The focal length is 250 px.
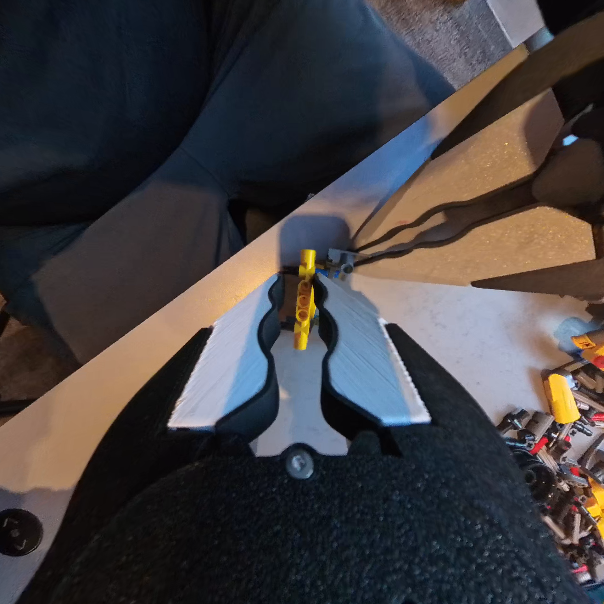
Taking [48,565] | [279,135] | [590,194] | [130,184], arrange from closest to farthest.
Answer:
[48,565] < [590,194] < [130,184] < [279,135]

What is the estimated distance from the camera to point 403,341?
8.9cm

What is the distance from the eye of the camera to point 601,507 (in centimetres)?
18.9

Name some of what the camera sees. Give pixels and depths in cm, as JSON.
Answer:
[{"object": "yellow holed beam", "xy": [304, 304], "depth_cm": 14.6}, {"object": "connector", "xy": [340, 263], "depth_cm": 14.9}]

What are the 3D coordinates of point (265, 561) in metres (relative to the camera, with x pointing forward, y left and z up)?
(0.040, 0.006, -0.041)

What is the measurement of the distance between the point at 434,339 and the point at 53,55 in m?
0.28

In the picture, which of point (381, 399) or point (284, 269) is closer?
point (381, 399)

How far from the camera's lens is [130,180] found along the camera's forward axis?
22.9cm

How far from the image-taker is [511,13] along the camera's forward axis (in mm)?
820

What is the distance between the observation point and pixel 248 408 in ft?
0.22

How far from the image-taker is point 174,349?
172 millimetres

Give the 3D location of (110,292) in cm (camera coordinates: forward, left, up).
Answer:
(25.7, 19.4, 0.9)

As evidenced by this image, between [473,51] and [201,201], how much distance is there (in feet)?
3.67

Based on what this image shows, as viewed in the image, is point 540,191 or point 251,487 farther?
point 540,191

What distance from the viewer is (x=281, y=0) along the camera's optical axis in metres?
0.23

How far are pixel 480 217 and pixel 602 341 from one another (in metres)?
0.11

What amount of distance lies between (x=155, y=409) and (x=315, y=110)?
29.4 centimetres

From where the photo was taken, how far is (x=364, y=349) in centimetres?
8.6
